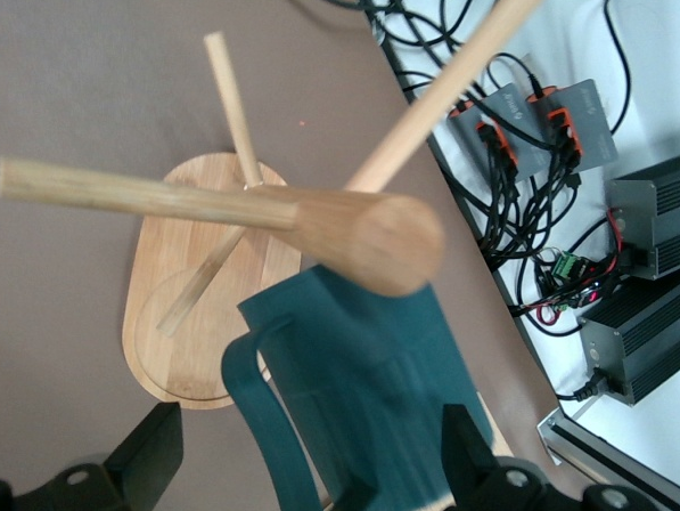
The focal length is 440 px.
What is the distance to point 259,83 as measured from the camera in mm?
362

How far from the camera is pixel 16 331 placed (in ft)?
1.074

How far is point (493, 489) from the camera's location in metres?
0.100

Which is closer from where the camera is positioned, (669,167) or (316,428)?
(316,428)

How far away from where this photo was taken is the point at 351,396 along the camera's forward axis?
156mm

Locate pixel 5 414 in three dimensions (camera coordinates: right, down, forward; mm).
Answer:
(-257, 122, 334)

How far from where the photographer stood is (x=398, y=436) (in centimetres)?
15.5

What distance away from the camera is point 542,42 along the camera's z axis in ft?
1.536

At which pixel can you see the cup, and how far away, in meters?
[370, 372], 0.153 meters

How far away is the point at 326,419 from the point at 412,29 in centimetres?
37.0

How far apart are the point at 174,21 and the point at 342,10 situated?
0.138m

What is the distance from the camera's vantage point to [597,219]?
0.538 meters

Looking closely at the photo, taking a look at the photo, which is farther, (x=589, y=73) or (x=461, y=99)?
(x=589, y=73)

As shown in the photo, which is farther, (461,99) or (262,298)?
(461,99)

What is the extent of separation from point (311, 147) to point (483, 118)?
166 millimetres

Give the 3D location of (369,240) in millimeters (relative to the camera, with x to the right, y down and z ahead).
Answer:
(7, -3, 102)

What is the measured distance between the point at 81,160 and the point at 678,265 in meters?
0.634

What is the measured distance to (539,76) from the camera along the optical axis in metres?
0.473
